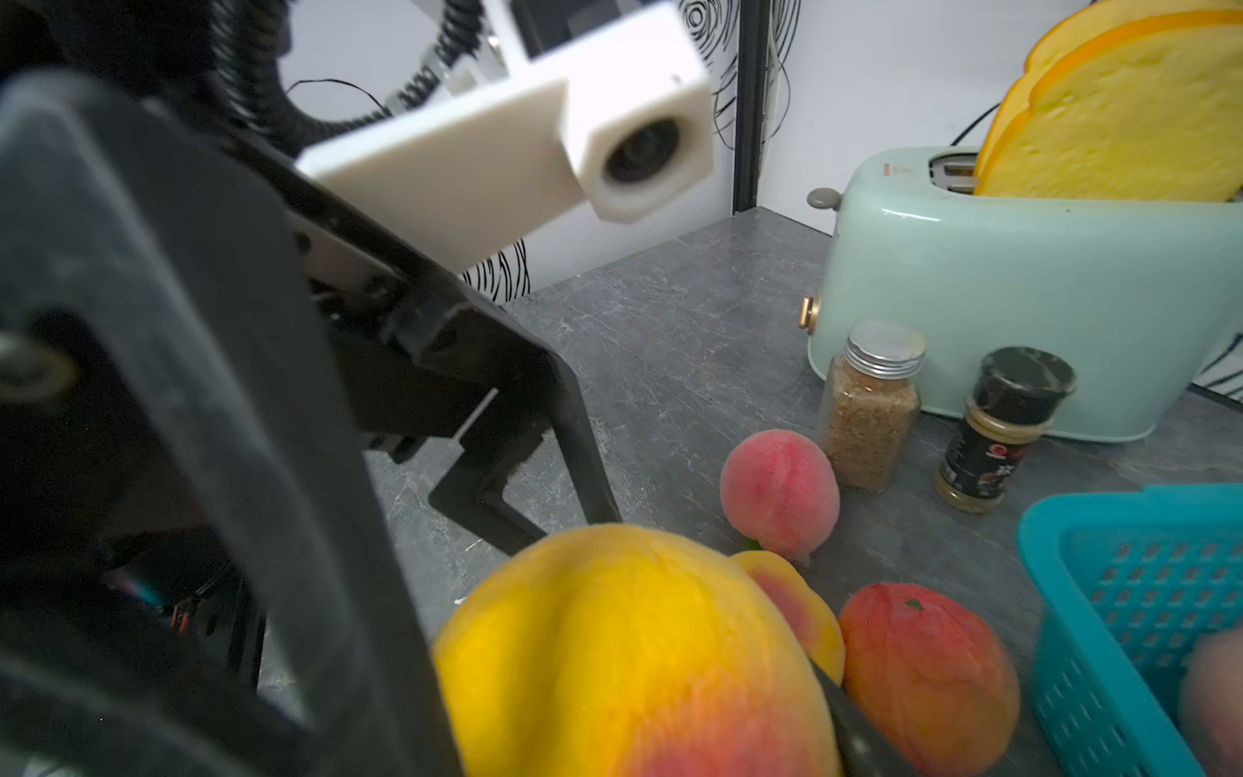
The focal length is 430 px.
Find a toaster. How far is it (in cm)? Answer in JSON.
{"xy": [1009, 283], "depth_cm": 27.4}
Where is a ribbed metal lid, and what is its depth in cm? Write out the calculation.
Location: (884, 346)
Opposite edges: (876, 378), (891, 322)
Span in pixels = √((891 − 876)² + (378 − 322)²) = 58 px
Real span ≈ 3.7 cm
Depth = focal length × real span ÷ span in pixels = 430 × 3.7 ÷ 58 = 27.4 cm
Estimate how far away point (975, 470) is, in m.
0.280
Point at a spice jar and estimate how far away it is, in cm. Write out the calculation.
Location: (867, 411)
Opposite edges: (850, 488), (889, 322)
Span in pixels = √((889 − 850)² + (488 − 322)²) = 171 px
Real span ≈ 11.5 cm
Depth = focal length × real span ÷ span in pixels = 430 × 11.5 ÷ 171 = 28.9 cm
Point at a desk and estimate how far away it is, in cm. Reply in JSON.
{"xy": [672, 336], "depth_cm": 49.5}
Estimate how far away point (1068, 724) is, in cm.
19.1
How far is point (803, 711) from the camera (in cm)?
6.4
